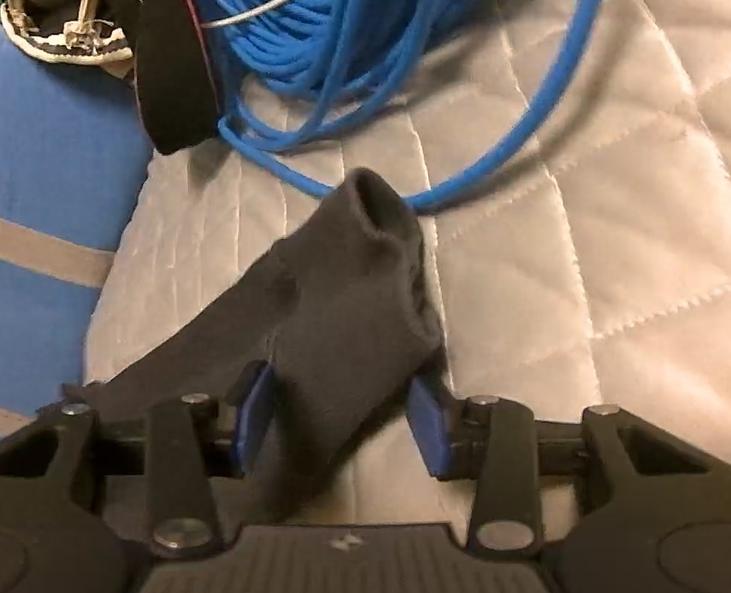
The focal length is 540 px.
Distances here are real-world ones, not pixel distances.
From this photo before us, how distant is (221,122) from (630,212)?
0.26m

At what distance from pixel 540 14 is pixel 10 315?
1.834 ft

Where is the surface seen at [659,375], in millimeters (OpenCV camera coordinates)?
(71, 20, 119)

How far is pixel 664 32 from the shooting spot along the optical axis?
12.6 centimetres

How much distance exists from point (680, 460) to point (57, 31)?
535mm

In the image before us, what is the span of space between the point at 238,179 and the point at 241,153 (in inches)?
0.63

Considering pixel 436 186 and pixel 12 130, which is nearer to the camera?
pixel 436 186

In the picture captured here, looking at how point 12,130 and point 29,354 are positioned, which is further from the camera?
point 29,354

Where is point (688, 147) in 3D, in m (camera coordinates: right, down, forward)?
(0.083, -0.036, 0.120)

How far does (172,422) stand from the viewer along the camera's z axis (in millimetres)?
87

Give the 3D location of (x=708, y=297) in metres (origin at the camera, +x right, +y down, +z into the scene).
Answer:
(0.082, 0.002, 0.113)

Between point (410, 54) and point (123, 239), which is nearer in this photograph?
point (410, 54)

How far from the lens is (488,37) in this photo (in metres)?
0.18

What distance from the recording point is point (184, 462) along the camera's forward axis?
0.07 meters

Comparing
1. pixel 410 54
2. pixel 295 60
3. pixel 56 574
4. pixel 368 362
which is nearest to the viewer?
pixel 56 574

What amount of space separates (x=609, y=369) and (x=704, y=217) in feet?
0.15

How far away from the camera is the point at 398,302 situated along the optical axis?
0.15 m

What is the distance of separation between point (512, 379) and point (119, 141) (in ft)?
1.52

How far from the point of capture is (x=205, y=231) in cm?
33.1

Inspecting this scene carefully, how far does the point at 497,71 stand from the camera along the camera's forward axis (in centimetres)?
17.2

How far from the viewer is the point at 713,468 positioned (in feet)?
0.22

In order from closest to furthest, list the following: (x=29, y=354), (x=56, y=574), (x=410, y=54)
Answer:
1. (x=56, y=574)
2. (x=410, y=54)
3. (x=29, y=354)

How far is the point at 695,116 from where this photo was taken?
4.67 inches
